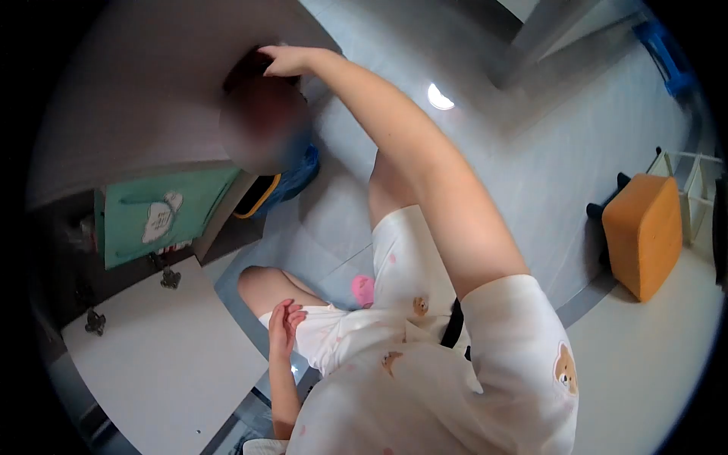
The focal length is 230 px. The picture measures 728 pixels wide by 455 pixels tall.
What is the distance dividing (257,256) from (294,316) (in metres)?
0.404

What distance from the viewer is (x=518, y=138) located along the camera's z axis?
0.519 meters

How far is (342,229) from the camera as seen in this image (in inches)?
27.59

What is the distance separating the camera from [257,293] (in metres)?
0.523

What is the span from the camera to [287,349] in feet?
1.356

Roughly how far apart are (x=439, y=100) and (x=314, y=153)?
0.361 metres

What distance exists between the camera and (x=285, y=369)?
0.382m

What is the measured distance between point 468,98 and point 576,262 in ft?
2.014

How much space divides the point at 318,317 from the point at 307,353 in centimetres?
9.3

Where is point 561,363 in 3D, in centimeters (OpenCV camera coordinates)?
(12.1, 8.4, 9.7)

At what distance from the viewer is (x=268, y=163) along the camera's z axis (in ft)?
1.169

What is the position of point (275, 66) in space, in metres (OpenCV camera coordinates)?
(-0.135, -0.224, 0.230)

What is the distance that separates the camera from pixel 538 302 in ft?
0.406

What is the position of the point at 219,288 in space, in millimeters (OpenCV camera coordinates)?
(-642, 224, 777)

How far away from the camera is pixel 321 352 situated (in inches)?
18.20

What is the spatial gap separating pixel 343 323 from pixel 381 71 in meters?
0.636

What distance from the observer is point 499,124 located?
1.707 ft
